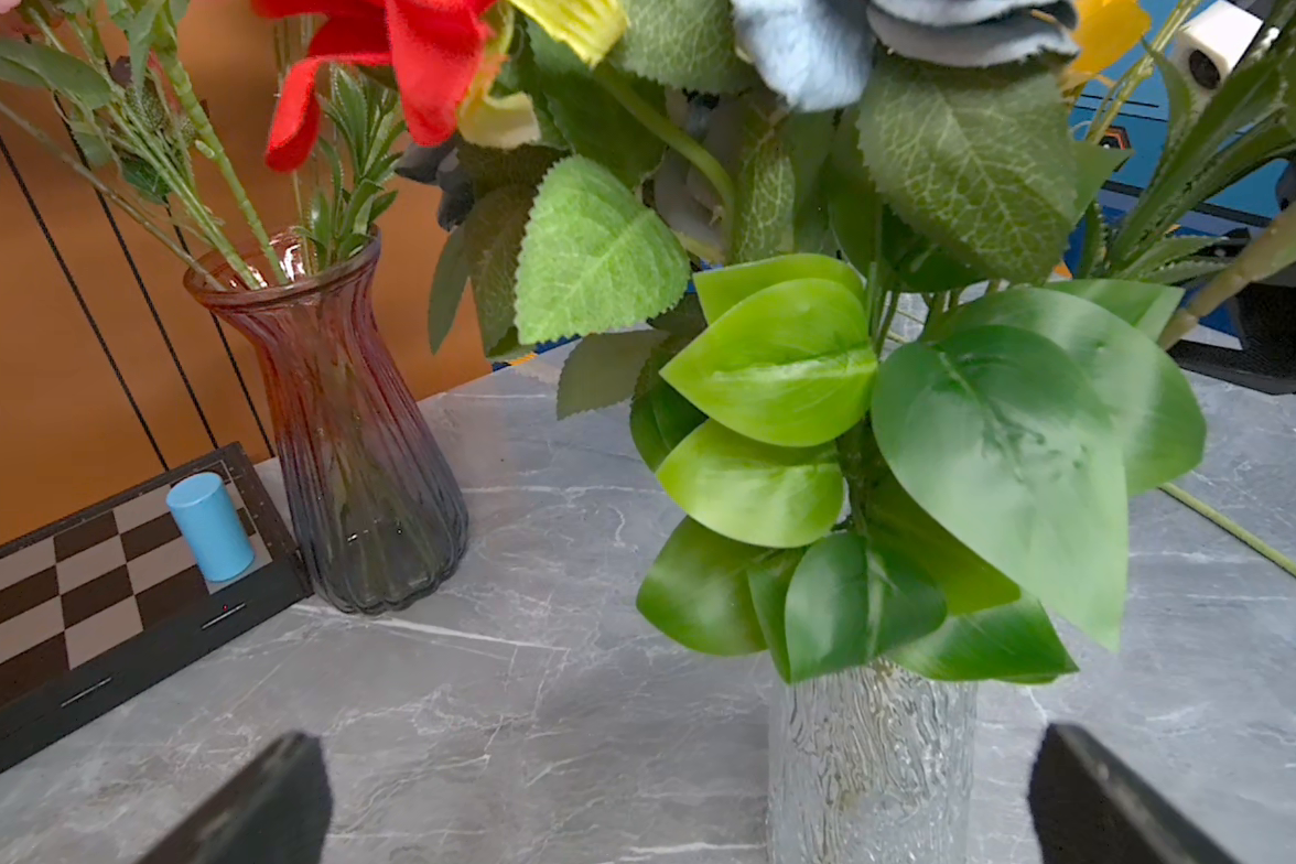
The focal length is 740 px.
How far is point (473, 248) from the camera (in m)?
0.200
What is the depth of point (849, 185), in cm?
16.7
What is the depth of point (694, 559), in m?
0.190
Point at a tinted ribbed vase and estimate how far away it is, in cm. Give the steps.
Pixel: (379, 515)
Endpoints: (278, 248), (395, 607)
Size in pixels = sqrt((395 - 278)**2 + (607 - 248)**2) = 378 px
Actual size ~ 21.9 cm
Depth = focal length * actual size / size in pixels = 740 * 21.9 / 378 = 42.9 cm
